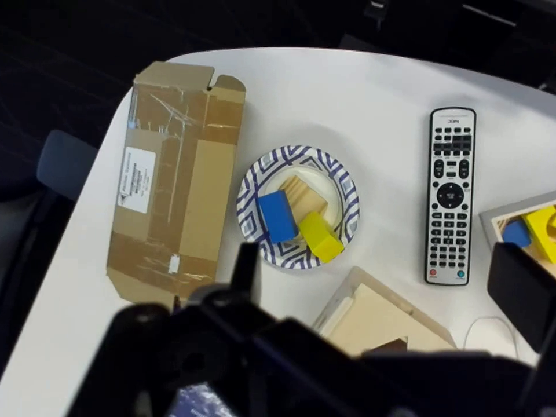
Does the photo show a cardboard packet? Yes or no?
Yes.
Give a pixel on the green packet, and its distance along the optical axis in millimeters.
Green packet not found.
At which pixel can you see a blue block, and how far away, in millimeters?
[278, 218], 507 millimetres
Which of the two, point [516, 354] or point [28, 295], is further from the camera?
point [28, 295]
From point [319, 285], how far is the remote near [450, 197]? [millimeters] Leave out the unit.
194
